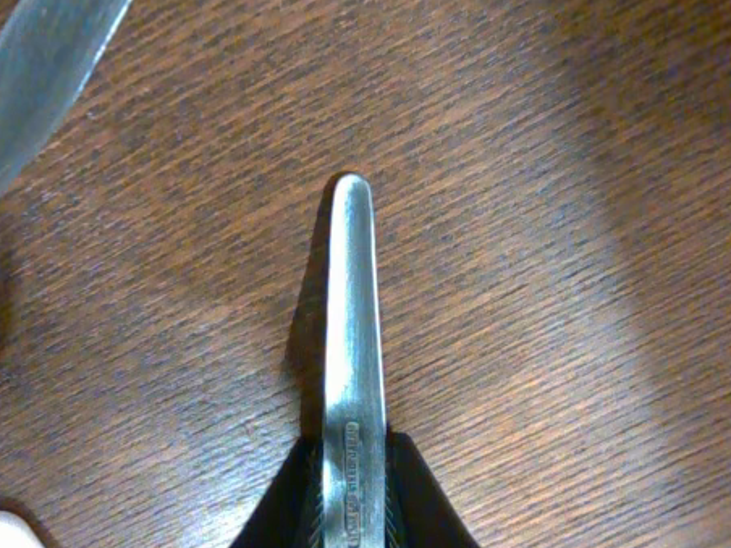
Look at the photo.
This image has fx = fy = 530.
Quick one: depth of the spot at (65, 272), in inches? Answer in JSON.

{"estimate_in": 3.4}

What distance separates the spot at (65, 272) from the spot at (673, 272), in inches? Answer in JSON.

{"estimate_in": 4.0}

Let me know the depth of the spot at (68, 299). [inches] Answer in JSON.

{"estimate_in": 3.4}

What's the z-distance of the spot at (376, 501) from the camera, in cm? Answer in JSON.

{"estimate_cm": 8.8}

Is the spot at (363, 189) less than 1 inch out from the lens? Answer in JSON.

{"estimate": false}

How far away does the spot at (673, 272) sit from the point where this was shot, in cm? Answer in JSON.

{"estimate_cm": 8.9}

